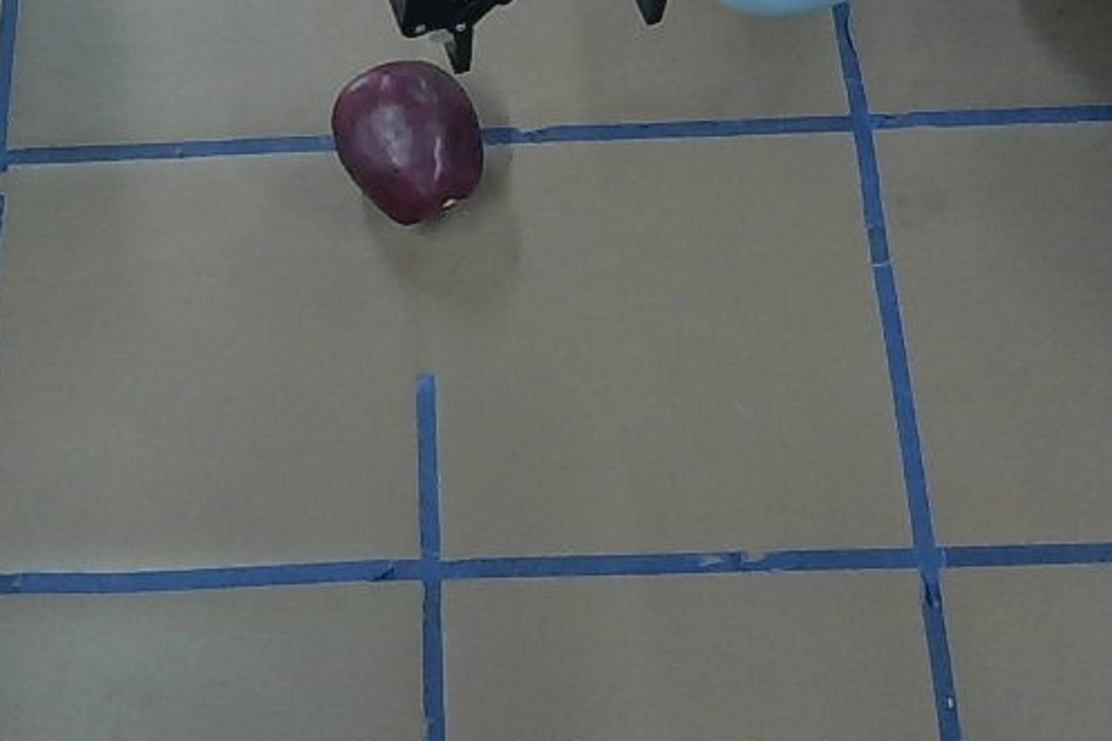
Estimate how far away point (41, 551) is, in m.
0.799
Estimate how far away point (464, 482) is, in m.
0.804
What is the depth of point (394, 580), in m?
0.783
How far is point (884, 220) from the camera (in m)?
0.850
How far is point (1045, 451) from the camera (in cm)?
79.7
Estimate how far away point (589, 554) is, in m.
0.783
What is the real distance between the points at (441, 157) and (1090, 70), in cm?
37.7
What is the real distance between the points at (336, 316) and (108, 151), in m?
0.170
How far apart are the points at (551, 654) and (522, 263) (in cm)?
20.5
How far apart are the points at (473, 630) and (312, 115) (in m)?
0.297
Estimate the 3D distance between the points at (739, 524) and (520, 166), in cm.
22.4
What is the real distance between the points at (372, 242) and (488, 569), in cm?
18.8
